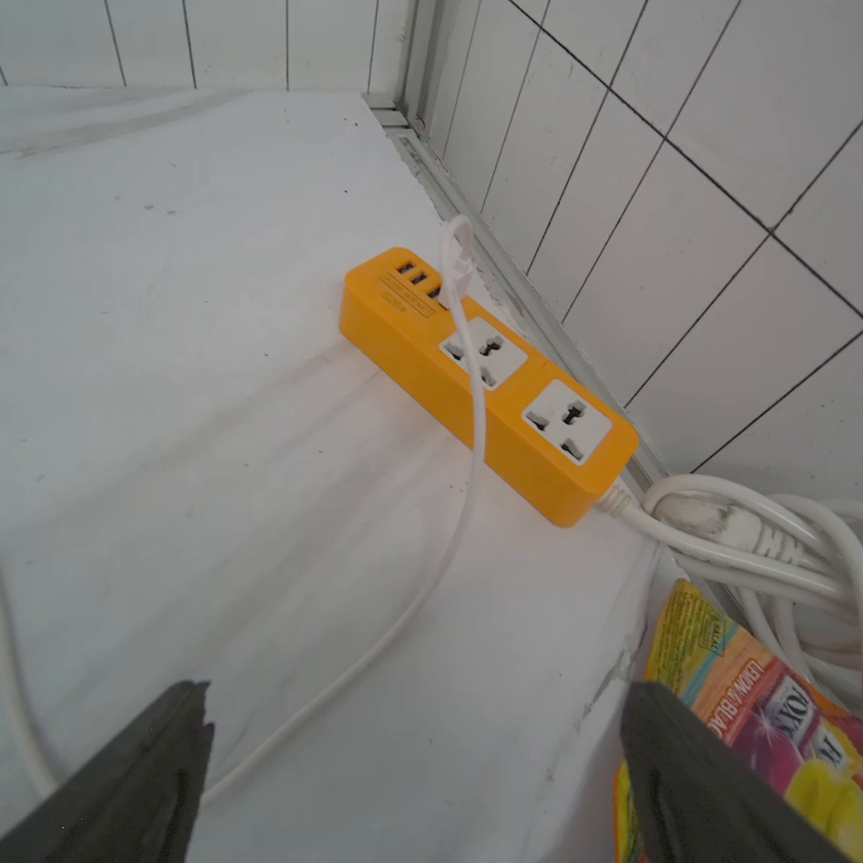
What is the current distance between the fingertips and the orange power strip?
=> About 0.142 m.
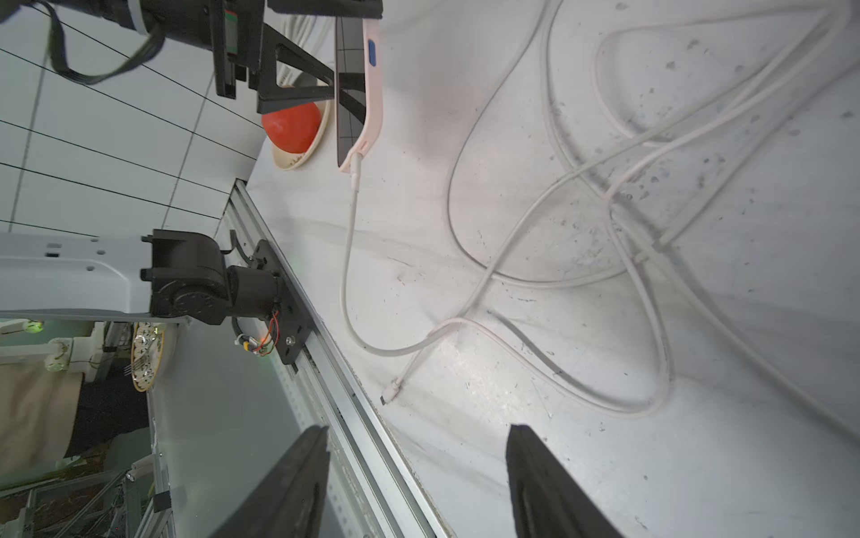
What is the current distance between the fingertips and the red ball?
=> About 0.426 m.
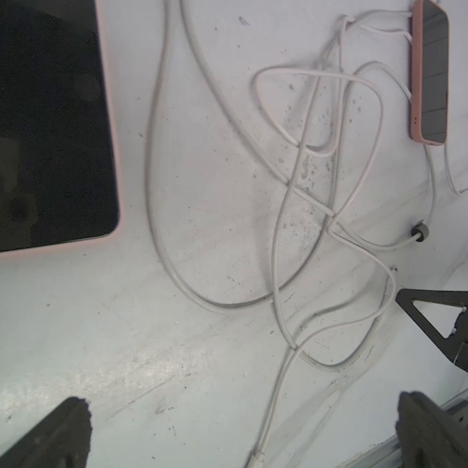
What is the current distance between the fingertips and the plug @ x=256, y=463?
=> About 0.206 m.
